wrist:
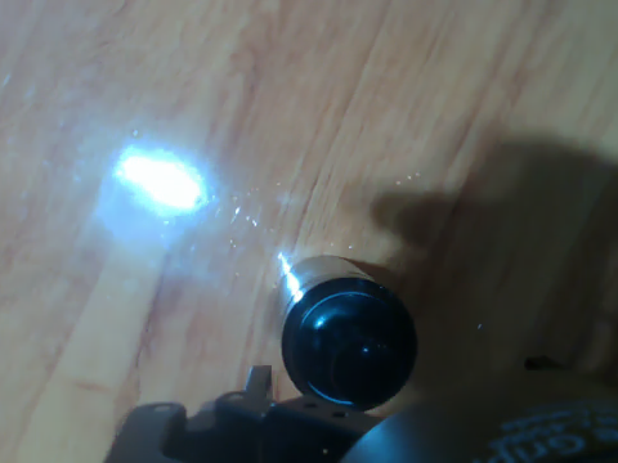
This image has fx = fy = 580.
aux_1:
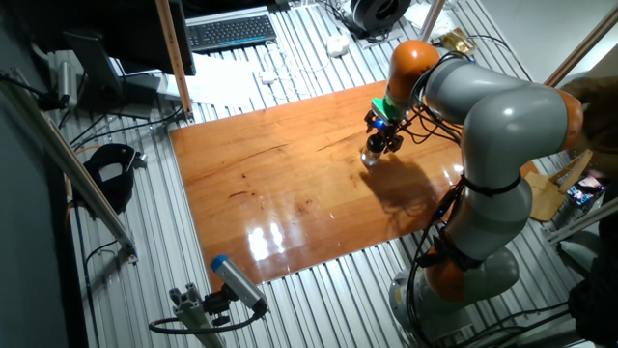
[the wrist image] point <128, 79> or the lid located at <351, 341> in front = lid located at <351, 341>
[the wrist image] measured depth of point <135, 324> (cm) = 37.4
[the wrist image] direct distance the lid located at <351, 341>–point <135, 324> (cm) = 18.9
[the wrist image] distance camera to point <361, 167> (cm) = 38.2
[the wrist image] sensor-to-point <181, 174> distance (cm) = 37.2
